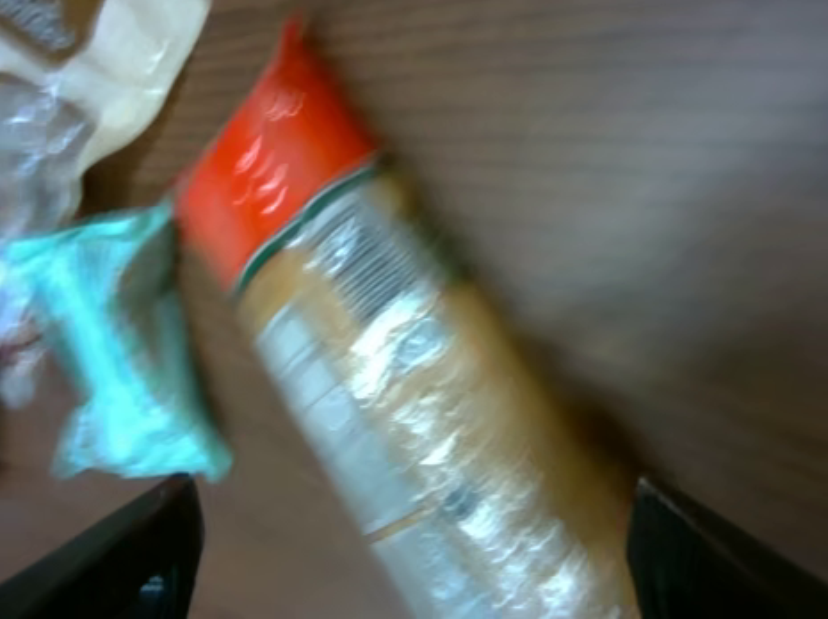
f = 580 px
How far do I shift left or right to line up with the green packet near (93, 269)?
5.5 inches left
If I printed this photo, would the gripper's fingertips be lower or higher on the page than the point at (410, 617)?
Higher
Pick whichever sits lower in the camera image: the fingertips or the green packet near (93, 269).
The fingertips
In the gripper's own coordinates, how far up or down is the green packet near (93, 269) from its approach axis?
0.9 inches down
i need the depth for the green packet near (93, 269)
About 9.9 inches
